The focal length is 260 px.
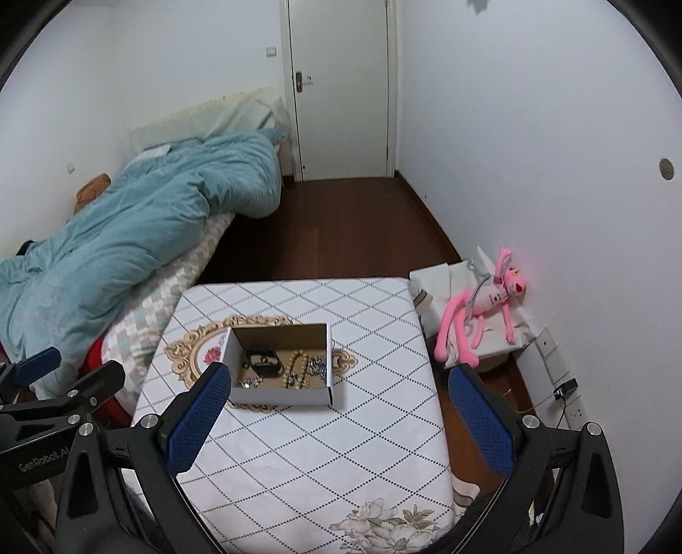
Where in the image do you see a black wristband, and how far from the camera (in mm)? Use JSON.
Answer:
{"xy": [263, 362], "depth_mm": 457}

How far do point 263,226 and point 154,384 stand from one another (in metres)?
1.41

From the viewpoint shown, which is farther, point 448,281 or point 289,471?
point 448,281

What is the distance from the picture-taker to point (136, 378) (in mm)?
427

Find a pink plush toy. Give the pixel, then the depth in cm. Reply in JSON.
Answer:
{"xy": [482, 307], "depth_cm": 80.1}

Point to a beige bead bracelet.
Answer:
[295, 369]

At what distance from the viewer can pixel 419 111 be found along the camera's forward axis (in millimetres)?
1408

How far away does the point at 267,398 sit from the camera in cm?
37.7

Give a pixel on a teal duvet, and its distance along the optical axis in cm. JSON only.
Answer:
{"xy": [128, 226], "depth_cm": 52.5}

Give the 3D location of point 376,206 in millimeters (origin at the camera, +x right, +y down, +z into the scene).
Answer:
(266, -599, 1829)

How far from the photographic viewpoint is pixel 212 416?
86mm

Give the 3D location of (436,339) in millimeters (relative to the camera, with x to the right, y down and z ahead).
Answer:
(316, 163, 809)

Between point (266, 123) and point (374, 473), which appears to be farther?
point (266, 123)

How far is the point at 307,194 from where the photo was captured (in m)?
2.04

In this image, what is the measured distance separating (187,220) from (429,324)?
0.82 m

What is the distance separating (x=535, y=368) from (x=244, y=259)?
1.48m

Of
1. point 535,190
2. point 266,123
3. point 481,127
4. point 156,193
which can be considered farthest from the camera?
point 266,123

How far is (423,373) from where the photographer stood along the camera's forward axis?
0.43m

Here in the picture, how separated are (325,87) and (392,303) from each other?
6.605 ft

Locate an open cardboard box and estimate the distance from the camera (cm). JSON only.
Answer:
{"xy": [279, 395], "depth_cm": 36.5}

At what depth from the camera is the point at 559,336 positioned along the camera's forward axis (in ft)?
1.84

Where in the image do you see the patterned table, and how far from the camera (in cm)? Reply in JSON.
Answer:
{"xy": [324, 460], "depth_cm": 33.2}

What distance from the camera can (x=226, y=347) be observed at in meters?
0.41
